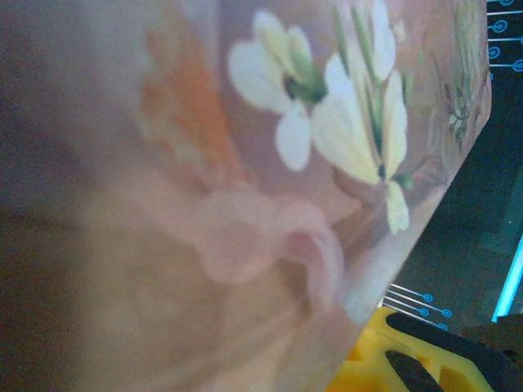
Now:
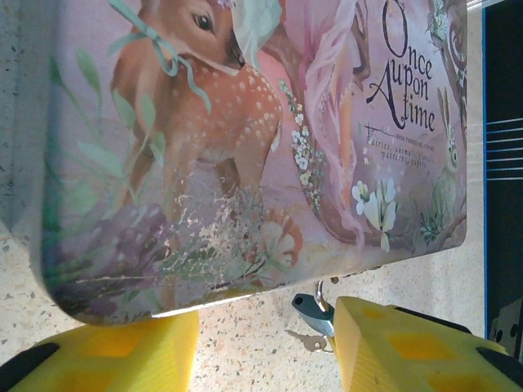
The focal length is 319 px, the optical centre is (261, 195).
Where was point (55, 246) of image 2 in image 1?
out of view
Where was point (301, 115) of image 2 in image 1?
out of view
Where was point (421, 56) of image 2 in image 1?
out of view
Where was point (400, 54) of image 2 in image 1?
out of view
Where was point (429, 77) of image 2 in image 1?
out of view
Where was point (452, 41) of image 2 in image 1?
out of view
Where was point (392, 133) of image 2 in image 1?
out of view
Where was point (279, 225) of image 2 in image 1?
moved
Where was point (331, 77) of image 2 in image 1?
out of view
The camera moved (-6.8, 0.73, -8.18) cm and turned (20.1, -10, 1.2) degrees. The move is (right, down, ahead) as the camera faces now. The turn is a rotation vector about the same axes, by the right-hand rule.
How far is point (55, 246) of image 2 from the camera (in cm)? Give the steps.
Same point in image 1: out of view, so can't triangulate
Depth by eye ≈ 5.5 cm
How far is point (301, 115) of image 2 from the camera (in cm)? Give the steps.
Same point in image 1: out of view, so can't triangulate
Depth by eye ≈ 9.8 cm
